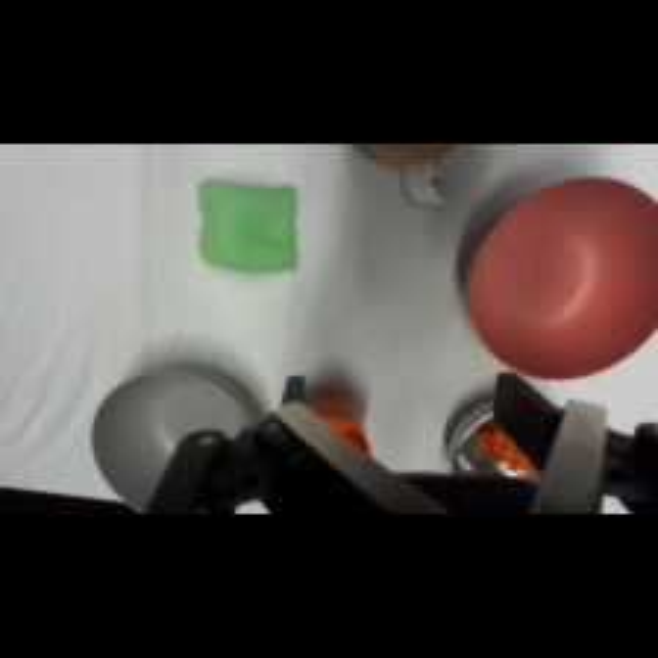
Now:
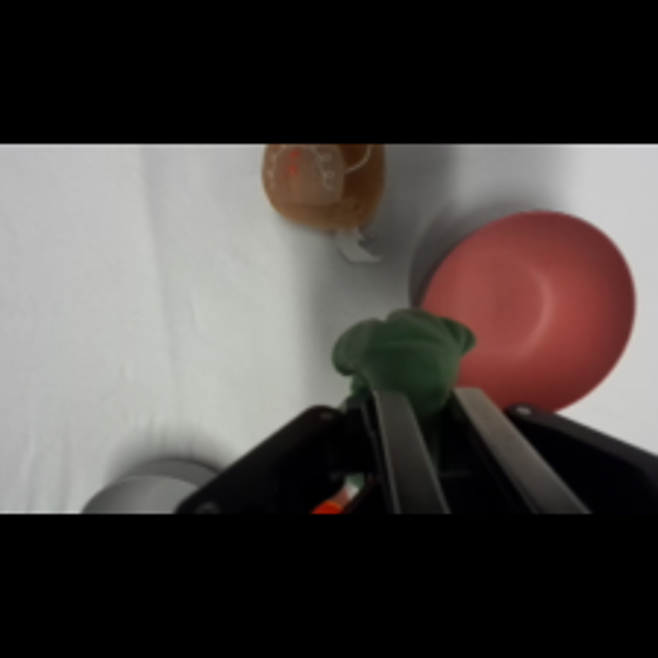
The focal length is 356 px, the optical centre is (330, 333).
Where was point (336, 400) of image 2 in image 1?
[365, 338]
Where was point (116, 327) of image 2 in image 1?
[164, 225]
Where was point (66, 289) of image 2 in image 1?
[121, 176]
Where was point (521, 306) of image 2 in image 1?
[561, 278]
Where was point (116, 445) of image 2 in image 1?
[142, 344]
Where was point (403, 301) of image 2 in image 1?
[451, 252]
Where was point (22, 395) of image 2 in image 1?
[57, 277]
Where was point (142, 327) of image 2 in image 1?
[191, 230]
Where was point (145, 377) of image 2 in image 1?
[184, 281]
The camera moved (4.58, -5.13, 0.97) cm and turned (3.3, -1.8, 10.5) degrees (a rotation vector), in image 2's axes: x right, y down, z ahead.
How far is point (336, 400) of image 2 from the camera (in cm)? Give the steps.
Match in image 1: (365, 338)
Lens distortion: small
Without the rotation = (365, 338) rotated by (-3.3, 1.8, -10.5) degrees = (379, 351)
Shift in y = 351 − 400 = -49 px
Pixels from centre = 351 − 333 = 18 px
Depth = (focal length × move down − pixels from centre × move ahead) / shift = (356 × (-5.13) − 18 × 0.97) / (-49) = (-1826.28 − 17.46) / (-49) = -1843.74 / (-49) = 37.6 cm
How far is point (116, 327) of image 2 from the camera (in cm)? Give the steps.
Match in image 1: (164, 225)
Lens distortion: small
Without the rotation = (164, 225) rotated by (-3.3, 1.8, -10.5) degrees = (165, 278)
Shift in x = 165 − 116 = 49 px
Pixels from centre = 165 − 330 = -165 px
Depth = (focal length × move right − pixels from centre × move ahead) / shift = (356 × 4.58 − (-165) × 0.97) / 49 = (1630.48 − (-160.05)) / 49 = 1790.53 / 49 = 36.5 cm
